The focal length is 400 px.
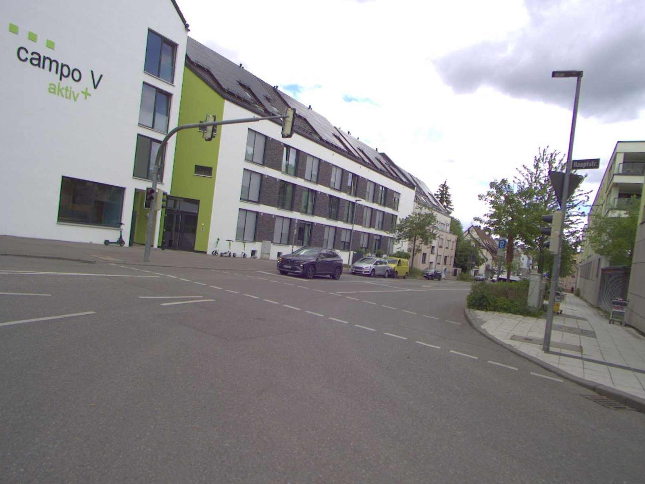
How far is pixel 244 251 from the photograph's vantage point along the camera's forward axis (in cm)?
2932

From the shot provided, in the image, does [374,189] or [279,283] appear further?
[374,189]

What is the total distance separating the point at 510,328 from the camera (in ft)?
36.3

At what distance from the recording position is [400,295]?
17.1m

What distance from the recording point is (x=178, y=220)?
32.9 meters

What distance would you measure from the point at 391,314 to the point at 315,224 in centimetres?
2735

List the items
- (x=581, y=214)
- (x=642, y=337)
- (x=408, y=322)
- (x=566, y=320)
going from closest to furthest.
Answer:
1. (x=408, y=322)
2. (x=642, y=337)
3. (x=566, y=320)
4. (x=581, y=214)

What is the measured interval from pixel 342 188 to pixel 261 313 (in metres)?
33.9

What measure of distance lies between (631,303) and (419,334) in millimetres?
13688

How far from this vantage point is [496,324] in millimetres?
11498

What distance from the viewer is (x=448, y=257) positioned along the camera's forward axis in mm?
70007

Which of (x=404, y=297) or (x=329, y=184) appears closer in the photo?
(x=404, y=297)

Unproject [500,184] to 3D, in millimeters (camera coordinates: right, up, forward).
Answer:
(7778, 2404, 17349)

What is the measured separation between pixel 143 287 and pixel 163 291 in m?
0.57

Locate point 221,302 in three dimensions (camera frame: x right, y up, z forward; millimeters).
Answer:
(-2261, -1308, 8946)

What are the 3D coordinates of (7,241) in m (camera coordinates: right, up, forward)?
(-12.42, 0.00, 15.91)

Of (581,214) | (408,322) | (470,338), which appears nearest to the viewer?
(470,338)

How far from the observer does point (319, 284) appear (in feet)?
56.8

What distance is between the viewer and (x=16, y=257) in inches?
512

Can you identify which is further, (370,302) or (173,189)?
(173,189)

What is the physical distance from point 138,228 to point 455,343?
24.3 m

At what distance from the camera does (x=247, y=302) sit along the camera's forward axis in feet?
30.8

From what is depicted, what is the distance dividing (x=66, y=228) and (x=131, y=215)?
3441 millimetres
